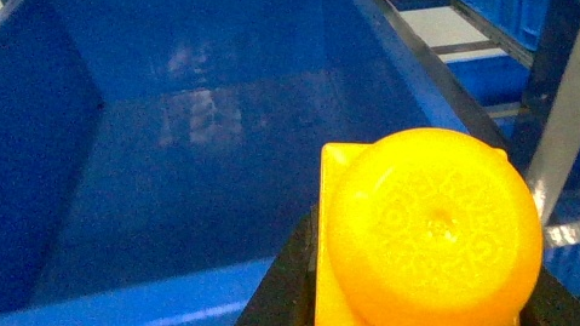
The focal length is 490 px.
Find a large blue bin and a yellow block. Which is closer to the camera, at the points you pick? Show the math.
Large blue bin: at (147, 113), depth ≈ 62.1 cm
Yellow block: at (431, 245), depth ≈ 6.3 cm
Depths: 6.3 < 62.1
Answer: yellow block
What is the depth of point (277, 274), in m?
0.07
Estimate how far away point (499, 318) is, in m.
0.06
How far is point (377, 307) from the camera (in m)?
0.07
